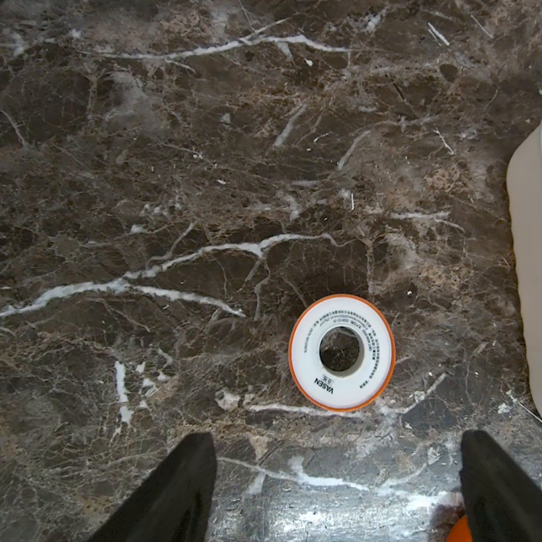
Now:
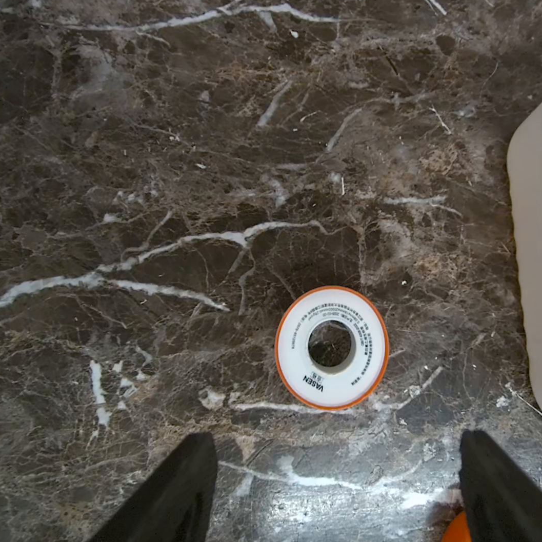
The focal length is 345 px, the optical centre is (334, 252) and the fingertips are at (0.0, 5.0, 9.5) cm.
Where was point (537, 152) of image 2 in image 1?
[533, 171]
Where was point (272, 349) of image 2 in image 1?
[285, 354]
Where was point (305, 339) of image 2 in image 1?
[317, 344]
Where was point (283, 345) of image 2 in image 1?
[296, 349]
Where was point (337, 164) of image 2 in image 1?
[347, 181]
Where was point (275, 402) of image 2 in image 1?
[286, 404]
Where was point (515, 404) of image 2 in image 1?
[515, 411]
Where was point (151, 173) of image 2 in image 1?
[176, 187]
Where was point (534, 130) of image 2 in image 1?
[530, 151]
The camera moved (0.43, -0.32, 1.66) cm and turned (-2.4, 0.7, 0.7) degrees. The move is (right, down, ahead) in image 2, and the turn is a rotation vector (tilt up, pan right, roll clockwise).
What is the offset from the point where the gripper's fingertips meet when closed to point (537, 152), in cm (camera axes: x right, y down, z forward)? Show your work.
In image 1: (533, 171)
Lens distortion: small
Without the rotation = (533, 171) rotated by (2.4, -0.7, -0.7) degrees = (528, 154)
Shift in x = 528 - 537 = -9 px, too small to triangulate
Estimated depth ~ 21.8 cm
Right of the camera ~ 12.8 cm
Down from the camera ~ -5.9 cm
Offset = (right, down, depth) - fingertips = (12.8, -5.9, 21.8) - (0.0, 5.0, 9.5) = (12.8, -10.9, 12.3) cm
Is that point where the fingertips would close? no
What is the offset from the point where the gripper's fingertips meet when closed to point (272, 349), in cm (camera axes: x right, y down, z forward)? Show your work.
In image 1: (285, 354)
Lens distortion: small
Without the rotation = (285, 354) rotated by (2.4, -0.7, -0.7) degrees = (282, 339)
Shift in x = 282 - 272 = 10 px
Pixels from centre = 282 - 334 = -52 px
Depth = (focal length * move right - pixels from centre * move ahead) / shift = (345 * 0.43 - (-52) * 1.66) / 10 = (148.35 - (-86.32)) / 10 = 234.67 / 10 = 23.5 cm
Right of the camera ~ -4.3 cm
Down from the camera ~ 6.2 cm
Offset = (right, down, depth) - fingertips = (-4.3, 6.2, 23.5) - (0.0, 5.0, 9.5) = (-4.3, 1.2, 14.0) cm
Is that point where the fingertips would close? no
